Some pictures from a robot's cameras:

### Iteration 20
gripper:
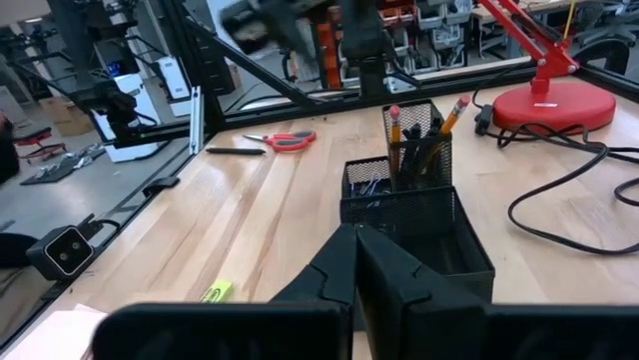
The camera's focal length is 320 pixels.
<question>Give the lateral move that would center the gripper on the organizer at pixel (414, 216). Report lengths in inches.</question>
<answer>The TCP must translate sideways to align with the organizer at pixel (414, 216), by 3.0 in to the right.</answer>

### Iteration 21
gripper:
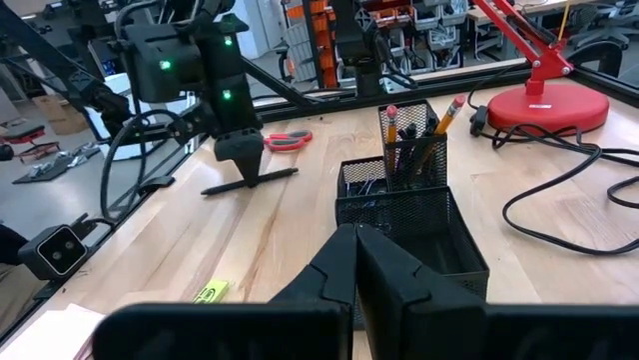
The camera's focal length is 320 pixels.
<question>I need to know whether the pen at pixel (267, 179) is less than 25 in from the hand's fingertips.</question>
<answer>Yes.</answer>
